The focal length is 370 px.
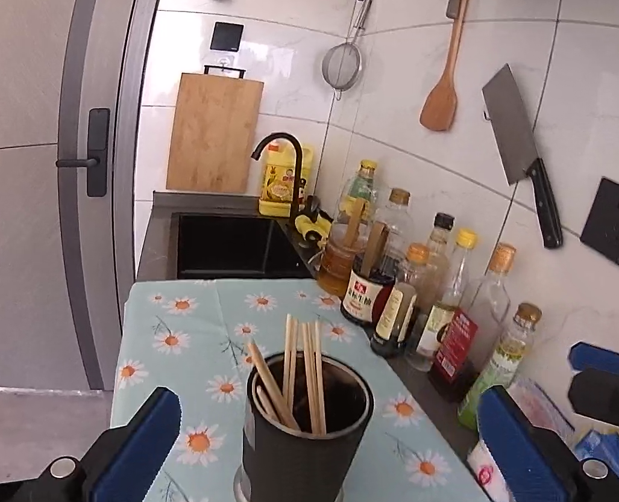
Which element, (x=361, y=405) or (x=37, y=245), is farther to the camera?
(x=37, y=245)

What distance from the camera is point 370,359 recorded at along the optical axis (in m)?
0.599

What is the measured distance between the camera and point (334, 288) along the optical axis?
0.783m

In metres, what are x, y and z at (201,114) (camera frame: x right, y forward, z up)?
(-0.324, 1.032, 0.414)

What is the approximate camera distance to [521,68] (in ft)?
1.511

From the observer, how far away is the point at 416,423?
0.472 meters

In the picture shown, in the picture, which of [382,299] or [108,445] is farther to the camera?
[382,299]

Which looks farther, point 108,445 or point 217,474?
point 217,474

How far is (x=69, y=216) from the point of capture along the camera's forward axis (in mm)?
1055

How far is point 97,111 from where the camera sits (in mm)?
945

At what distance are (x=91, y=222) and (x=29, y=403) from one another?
933mm

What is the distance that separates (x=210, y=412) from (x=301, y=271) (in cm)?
52.8

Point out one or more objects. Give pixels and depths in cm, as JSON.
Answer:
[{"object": "black sink", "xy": [234, 249], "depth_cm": 117.5}, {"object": "black metal utensil cup", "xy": [304, 457], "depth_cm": 25.3}, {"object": "cleaver", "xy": [520, 150], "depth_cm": 46.5}]

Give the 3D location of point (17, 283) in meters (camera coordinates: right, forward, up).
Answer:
(-1.090, 1.065, -0.088)

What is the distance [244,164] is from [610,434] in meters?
1.127

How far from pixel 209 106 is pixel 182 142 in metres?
0.134

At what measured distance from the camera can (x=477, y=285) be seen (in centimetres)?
54.0

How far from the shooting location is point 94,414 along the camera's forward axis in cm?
128.6
